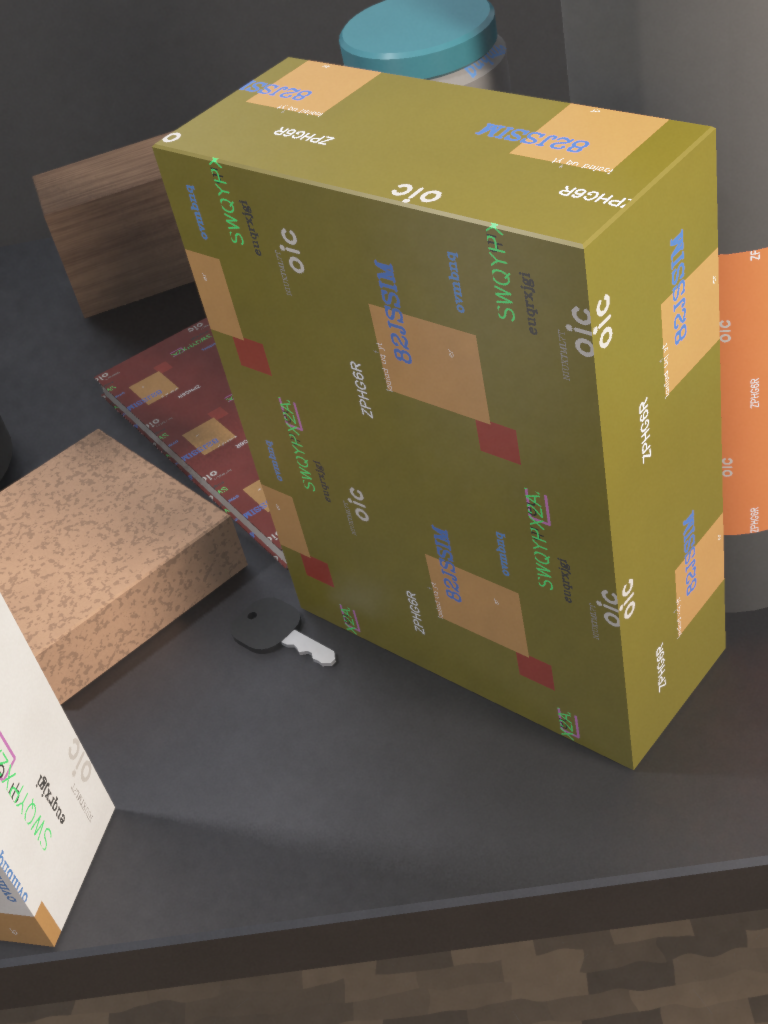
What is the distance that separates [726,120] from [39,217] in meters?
0.93

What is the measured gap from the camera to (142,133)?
113.6cm

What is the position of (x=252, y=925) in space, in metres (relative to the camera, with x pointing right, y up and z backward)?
(-0.043, -0.135, -0.430)

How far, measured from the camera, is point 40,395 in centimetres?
68.9

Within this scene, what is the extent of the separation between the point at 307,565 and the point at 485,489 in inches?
4.96

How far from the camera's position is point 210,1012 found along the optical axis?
1.38 meters

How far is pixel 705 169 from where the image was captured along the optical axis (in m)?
0.35

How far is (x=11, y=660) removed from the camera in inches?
16.13

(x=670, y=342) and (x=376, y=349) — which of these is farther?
(x=376, y=349)

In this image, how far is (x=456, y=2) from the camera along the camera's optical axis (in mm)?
635

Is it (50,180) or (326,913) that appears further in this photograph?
(50,180)

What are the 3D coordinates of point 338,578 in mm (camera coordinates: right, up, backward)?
(-17, -25, -498)

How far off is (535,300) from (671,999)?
1.13 meters

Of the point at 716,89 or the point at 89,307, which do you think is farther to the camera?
the point at 89,307

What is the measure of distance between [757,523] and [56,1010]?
1.20 m

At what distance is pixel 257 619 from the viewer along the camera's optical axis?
1.743ft

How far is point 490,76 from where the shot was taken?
619mm

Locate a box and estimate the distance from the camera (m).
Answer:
(105, 557), 0.535 m
